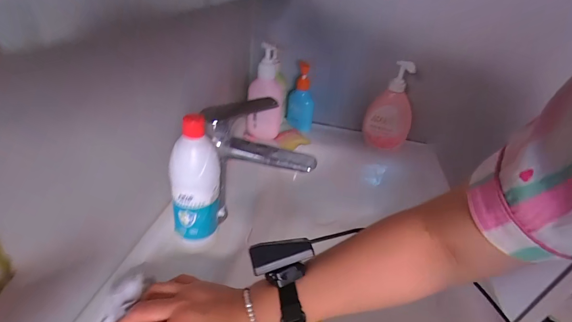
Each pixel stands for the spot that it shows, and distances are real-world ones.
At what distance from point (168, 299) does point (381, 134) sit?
0.597 m

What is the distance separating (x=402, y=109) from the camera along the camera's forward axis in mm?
706

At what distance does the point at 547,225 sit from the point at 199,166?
1.121 feet

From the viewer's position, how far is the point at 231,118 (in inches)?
16.02

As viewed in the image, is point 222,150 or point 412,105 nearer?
point 222,150

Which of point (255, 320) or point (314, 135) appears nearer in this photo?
point (255, 320)

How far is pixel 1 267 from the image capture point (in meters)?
0.227

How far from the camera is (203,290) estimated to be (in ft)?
1.113

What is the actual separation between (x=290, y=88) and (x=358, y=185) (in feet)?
0.988

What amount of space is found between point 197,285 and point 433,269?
0.865 feet

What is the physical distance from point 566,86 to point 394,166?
525 mm

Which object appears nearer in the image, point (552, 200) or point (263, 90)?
point (552, 200)

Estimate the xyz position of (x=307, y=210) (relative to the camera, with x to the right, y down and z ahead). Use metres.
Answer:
(0.054, 0.123, 0.745)

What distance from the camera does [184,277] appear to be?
365 mm

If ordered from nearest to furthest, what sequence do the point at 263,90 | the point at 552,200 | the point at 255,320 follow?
the point at 552,200 → the point at 255,320 → the point at 263,90

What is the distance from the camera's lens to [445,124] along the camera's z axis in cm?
72.0

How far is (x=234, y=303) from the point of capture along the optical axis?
332 millimetres

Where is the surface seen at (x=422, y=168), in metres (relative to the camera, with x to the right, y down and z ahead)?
(0.337, 0.019, 0.728)

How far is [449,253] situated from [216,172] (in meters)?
0.285

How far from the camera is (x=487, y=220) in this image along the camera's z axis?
262 millimetres

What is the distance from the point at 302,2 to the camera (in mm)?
657

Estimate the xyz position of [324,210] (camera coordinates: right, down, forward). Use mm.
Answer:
(96, 125, 743)

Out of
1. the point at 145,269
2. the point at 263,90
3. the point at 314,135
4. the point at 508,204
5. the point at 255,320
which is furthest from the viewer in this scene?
the point at 314,135
